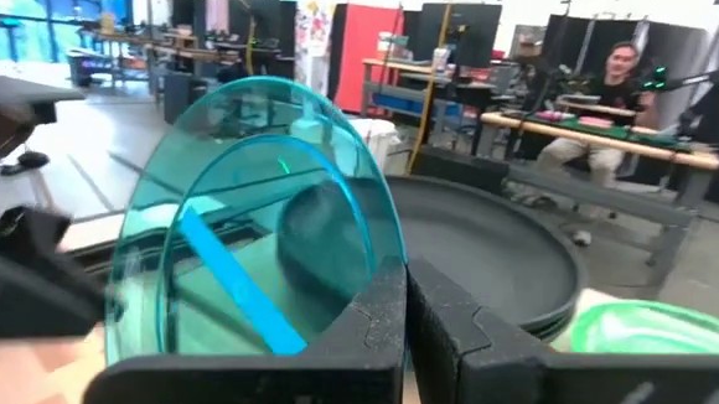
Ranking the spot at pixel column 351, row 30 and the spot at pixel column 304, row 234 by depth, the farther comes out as the spot at pixel column 351, row 30.
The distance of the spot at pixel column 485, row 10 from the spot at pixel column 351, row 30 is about 3.44 m.
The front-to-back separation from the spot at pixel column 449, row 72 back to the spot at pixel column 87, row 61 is 2.32 m.
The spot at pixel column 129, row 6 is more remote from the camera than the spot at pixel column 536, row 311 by 5.22 m.
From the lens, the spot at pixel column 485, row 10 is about 2.77 m away.
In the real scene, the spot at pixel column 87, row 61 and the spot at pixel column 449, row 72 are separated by 4.94 m, point to point.
